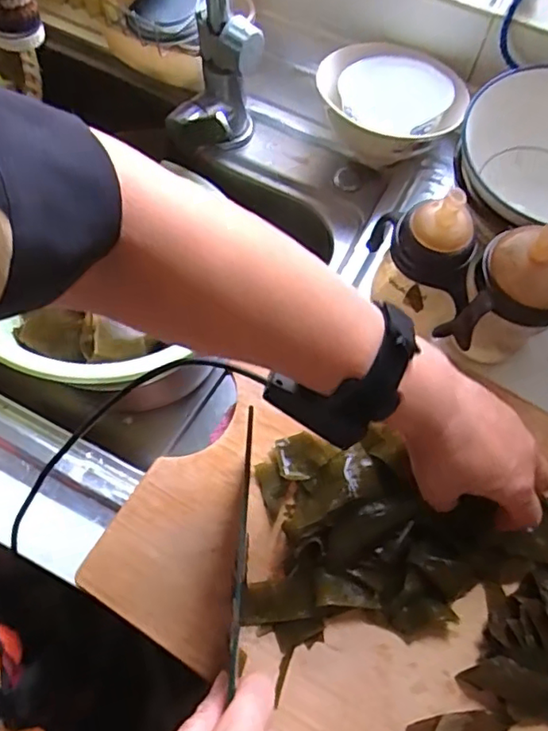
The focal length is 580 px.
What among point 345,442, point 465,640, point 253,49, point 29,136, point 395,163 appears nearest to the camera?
point 29,136

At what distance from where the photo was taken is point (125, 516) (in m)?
0.450

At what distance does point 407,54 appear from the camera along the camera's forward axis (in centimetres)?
57.3

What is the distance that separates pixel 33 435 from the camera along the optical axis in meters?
0.509

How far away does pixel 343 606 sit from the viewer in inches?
16.80

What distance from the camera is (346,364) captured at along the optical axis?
0.302m

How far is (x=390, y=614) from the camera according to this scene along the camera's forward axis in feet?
1.379

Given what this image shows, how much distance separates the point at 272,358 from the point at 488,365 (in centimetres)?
30.9

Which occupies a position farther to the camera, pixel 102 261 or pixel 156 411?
pixel 156 411

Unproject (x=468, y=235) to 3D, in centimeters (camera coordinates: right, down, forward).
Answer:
(14.3, -9.6, 42.7)

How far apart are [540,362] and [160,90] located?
512 mm

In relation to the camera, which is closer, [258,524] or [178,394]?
[258,524]

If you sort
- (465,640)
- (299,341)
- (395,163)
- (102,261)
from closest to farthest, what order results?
1. (102,261)
2. (299,341)
3. (465,640)
4. (395,163)

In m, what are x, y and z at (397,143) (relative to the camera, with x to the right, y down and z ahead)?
(0.115, -0.207, 0.541)

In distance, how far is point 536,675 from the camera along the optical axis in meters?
0.397

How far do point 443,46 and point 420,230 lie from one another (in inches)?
10.46

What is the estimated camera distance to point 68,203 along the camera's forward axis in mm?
201

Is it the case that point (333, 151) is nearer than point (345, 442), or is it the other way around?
point (345, 442)

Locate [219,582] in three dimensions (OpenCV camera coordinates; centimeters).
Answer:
(-4.1, 16.3, 43.4)

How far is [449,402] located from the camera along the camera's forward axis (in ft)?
1.125

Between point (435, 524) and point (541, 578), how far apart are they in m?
0.086

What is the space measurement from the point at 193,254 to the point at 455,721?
1.214 ft

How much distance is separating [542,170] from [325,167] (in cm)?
21.6
